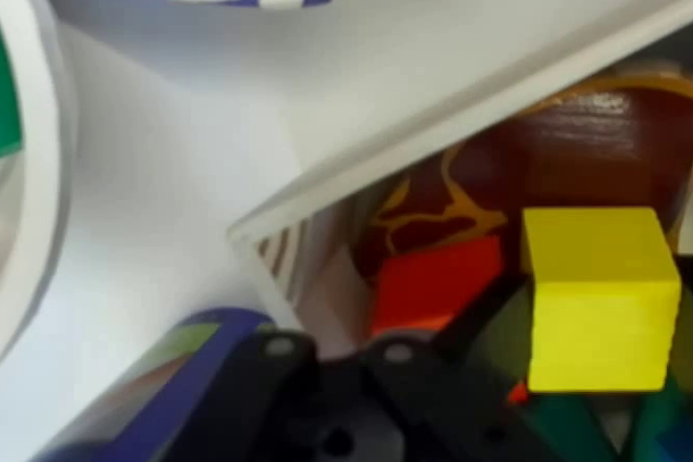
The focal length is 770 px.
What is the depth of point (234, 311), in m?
0.215
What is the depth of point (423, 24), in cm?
19.7
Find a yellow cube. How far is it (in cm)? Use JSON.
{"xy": [603, 300], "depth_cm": 15.1}
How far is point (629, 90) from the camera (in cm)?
16.4
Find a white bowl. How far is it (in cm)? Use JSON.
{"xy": [46, 155], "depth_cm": 14.7}
